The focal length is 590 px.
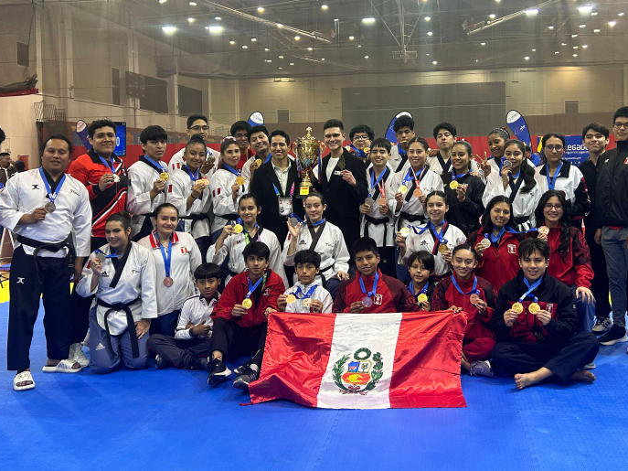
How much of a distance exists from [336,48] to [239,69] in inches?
135

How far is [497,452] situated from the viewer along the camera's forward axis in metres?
3.29

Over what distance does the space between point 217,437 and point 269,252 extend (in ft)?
6.44

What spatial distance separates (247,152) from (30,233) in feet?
9.34

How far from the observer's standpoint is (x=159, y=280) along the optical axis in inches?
210

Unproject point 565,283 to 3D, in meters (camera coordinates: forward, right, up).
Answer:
(4.85, 2.13, -0.41)

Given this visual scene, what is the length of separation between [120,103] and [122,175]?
681 inches

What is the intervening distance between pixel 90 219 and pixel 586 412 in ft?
13.4

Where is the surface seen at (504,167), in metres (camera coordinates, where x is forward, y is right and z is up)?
(5.31, 1.75, 0.62)

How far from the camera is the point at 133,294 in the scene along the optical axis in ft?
16.9

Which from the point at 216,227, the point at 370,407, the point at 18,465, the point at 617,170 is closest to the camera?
the point at 18,465

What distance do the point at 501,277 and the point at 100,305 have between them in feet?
11.6

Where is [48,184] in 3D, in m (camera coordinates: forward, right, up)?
(4.78, -2.11, 0.41)

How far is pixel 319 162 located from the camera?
6.09 meters

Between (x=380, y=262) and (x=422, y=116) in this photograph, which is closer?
(x=380, y=262)

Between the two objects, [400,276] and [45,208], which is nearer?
[45,208]

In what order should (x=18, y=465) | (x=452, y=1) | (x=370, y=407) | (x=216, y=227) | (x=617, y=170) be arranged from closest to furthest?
(x=18, y=465) → (x=370, y=407) → (x=617, y=170) → (x=216, y=227) → (x=452, y=1)

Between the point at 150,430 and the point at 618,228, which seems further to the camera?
the point at 618,228

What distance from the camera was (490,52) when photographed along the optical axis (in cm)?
1842

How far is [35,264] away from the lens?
15.5 feet

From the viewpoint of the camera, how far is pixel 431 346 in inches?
171

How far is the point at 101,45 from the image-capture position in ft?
70.5

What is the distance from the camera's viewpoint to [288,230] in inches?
233
